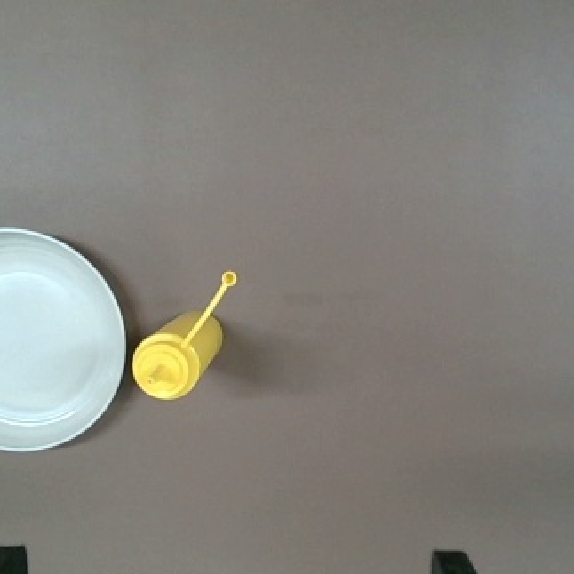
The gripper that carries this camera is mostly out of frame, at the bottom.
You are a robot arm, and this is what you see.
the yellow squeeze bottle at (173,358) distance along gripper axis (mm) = 306
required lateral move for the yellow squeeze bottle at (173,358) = left
